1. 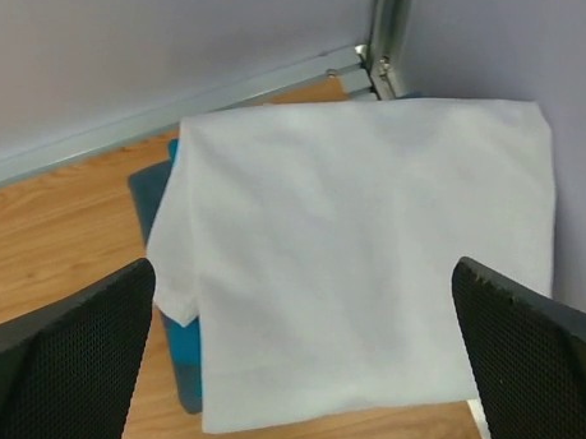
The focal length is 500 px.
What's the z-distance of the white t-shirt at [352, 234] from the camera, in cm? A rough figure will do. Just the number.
33
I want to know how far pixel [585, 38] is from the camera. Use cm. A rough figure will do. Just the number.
23
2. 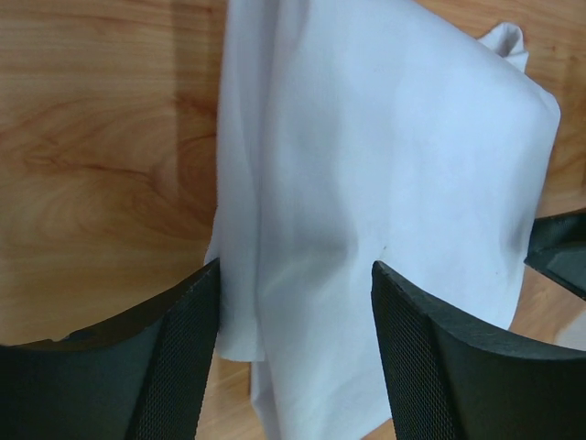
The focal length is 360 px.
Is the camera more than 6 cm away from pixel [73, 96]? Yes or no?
Yes
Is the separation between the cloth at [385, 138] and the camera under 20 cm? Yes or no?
Yes
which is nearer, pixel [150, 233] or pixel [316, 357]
pixel [150, 233]
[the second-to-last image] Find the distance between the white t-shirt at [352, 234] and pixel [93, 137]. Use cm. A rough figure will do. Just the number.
31
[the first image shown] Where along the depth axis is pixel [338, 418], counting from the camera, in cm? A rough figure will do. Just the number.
42
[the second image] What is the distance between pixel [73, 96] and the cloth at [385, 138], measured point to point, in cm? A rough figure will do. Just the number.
12
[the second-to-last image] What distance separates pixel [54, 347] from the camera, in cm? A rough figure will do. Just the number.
9
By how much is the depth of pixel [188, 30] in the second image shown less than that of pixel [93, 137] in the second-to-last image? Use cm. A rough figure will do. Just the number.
37
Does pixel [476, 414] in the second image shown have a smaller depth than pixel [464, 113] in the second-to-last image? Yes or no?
Yes
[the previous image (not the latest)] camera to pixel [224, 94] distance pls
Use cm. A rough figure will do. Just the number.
51
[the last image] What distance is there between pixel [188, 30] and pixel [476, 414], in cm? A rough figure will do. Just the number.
14
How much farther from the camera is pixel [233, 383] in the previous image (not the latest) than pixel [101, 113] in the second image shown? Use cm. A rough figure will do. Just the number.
20
